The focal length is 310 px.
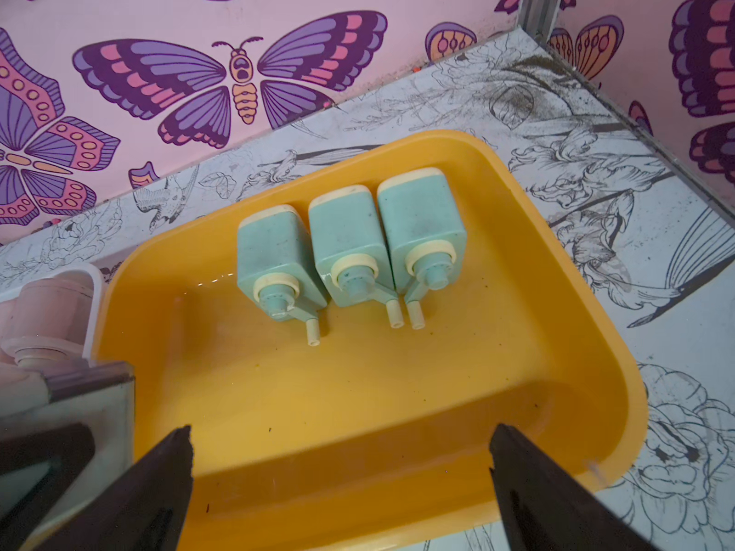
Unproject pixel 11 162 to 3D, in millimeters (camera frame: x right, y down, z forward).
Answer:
(-500, -148, 389)

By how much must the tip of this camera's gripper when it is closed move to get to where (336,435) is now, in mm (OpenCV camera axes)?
(-18, 68, 150)

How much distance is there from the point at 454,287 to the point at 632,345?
127 millimetres

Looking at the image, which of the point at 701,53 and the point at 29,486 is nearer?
the point at 29,486

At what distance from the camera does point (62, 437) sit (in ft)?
0.40

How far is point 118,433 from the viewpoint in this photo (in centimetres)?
14.5

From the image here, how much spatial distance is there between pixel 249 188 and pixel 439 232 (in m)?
0.28

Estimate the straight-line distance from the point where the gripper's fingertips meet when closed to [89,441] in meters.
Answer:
0.13

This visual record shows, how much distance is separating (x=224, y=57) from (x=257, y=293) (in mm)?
320

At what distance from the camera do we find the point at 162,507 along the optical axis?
0.08m

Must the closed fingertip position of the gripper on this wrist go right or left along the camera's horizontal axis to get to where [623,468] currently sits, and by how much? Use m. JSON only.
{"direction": "right", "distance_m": 0.124}

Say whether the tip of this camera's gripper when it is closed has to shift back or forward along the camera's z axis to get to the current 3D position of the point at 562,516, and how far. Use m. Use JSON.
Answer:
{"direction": "back", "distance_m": 0.023}

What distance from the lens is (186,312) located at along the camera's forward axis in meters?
0.32

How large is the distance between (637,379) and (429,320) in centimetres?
13.2

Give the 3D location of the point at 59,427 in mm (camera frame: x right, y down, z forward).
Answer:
(-131, 60, 121)

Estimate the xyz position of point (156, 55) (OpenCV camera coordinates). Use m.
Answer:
(-0.258, -0.249, 0.351)

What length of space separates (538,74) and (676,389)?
325 millimetres

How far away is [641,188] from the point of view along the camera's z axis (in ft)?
0.95

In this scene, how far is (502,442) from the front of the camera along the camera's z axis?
0.10 metres

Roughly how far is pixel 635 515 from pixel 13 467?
0.32 metres

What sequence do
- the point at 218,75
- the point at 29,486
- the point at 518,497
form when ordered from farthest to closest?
the point at 218,75 > the point at 29,486 > the point at 518,497

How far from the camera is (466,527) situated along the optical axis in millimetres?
154

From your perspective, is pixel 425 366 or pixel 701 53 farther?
pixel 701 53

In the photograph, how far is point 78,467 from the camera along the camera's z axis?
126mm

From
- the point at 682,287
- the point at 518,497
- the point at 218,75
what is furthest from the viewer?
the point at 218,75

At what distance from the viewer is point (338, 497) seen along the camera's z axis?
223 mm

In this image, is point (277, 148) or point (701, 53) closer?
point (701, 53)
